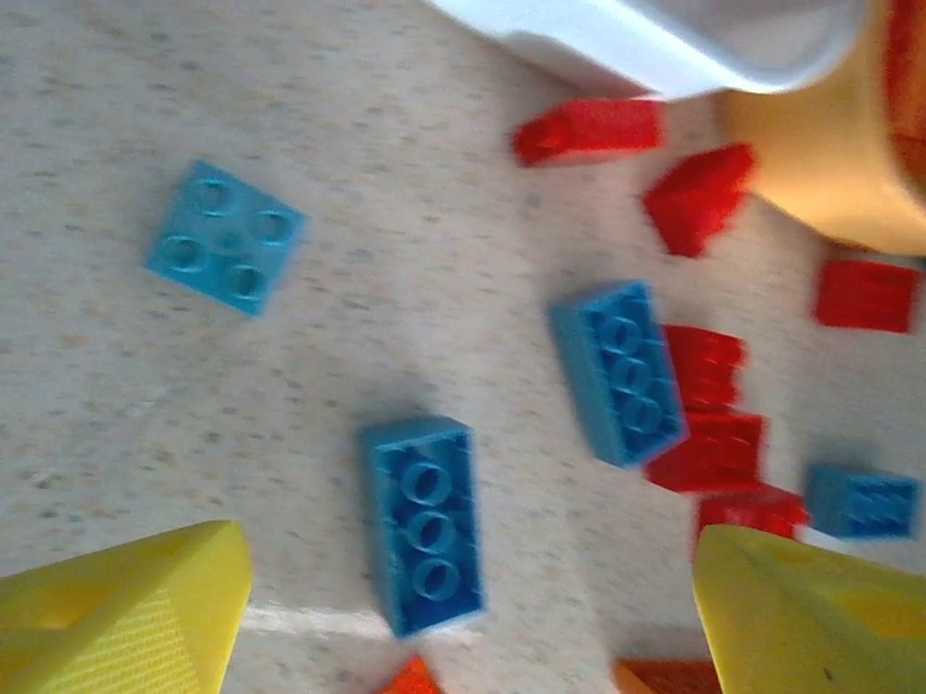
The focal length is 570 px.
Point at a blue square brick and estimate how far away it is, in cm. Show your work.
Pixel: (226, 256)
Opposite edges: (200, 292), (252, 187)
Span in the image = √((252 − 200)² + (292 − 187)²) = 117 px
True span ≈ 3.1 cm
Distance from the camera = focal length × true span ÷ span in the image = 570 × 3.1 ÷ 117 = 15.1 cm
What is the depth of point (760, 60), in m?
0.180
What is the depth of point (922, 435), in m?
0.334
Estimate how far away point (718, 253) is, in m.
0.249
